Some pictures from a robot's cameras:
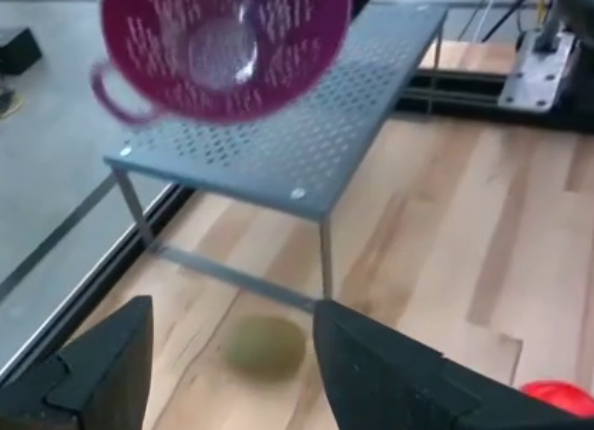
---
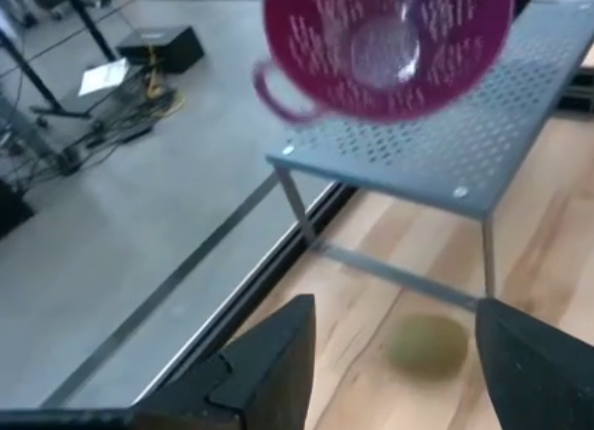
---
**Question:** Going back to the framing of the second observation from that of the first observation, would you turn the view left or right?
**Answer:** left

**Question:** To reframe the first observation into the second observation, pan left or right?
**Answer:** left

